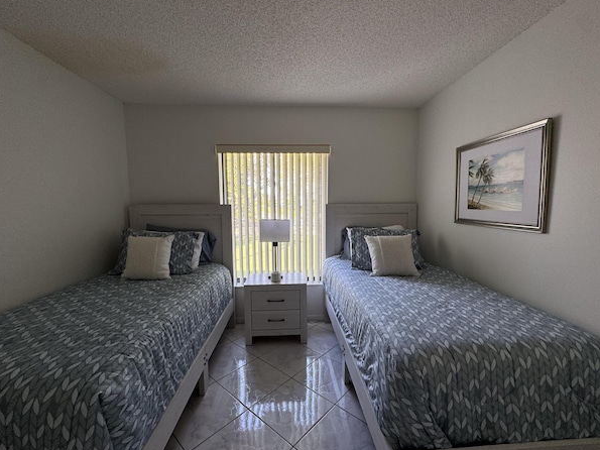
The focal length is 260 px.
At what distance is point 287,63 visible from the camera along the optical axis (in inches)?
76.9

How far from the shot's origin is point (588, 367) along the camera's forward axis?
102 centimetres

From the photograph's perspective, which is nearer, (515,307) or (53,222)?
(515,307)

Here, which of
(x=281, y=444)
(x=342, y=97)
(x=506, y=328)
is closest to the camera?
(x=506, y=328)

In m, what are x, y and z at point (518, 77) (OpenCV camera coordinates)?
(1.40, -0.94, 1.66)

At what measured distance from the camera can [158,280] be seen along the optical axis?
2084 mm

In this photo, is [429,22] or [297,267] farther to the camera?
[297,267]

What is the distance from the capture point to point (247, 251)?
116 inches

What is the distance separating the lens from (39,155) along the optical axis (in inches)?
72.5

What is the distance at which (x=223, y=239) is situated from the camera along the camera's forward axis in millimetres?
2791

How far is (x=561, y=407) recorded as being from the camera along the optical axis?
996 mm

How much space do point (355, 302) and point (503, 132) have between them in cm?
154

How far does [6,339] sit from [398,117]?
3427 mm

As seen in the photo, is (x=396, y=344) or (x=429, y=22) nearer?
(x=396, y=344)

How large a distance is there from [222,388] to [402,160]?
2791mm

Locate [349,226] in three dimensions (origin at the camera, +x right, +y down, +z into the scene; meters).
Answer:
(0.56, 0.02, 2.92)

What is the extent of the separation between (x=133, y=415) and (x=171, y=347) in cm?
40

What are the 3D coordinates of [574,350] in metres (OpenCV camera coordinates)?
(1.13, 0.52, 1.05)

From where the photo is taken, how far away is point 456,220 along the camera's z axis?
89.8 inches

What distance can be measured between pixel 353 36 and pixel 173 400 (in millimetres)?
2296

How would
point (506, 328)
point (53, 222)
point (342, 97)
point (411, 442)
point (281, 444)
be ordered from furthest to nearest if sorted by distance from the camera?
point (342, 97) → point (53, 222) → point (281, 444) → point (506, 328) → point (411, 442)

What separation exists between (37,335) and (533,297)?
2658 mm

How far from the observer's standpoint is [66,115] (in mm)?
2066
